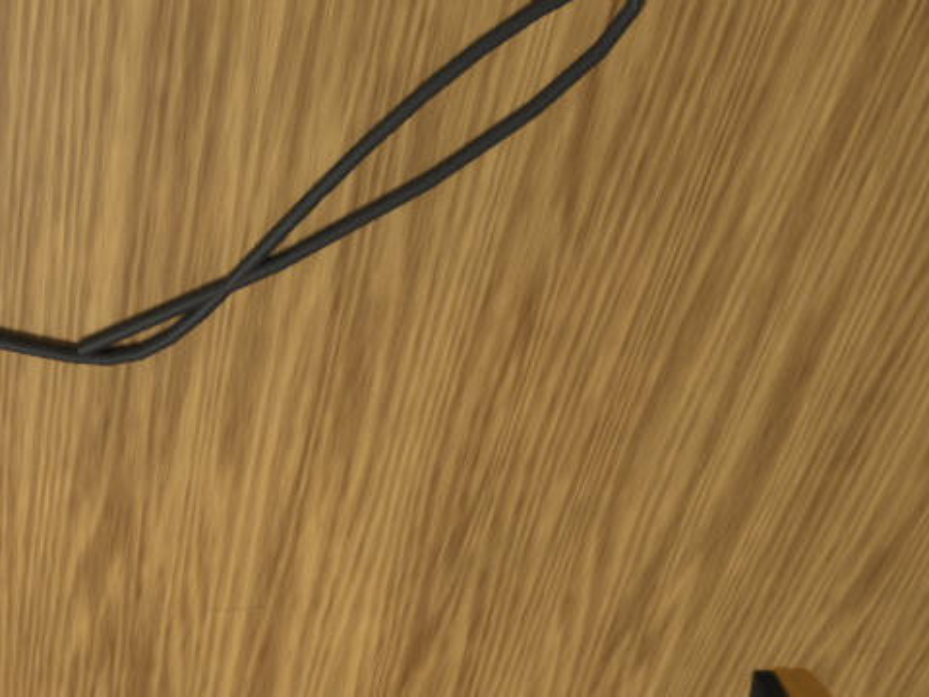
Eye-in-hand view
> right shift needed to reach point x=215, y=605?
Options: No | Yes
No
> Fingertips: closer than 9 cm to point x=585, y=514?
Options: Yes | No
No
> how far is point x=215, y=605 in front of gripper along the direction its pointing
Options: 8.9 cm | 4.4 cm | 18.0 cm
18.0 cm
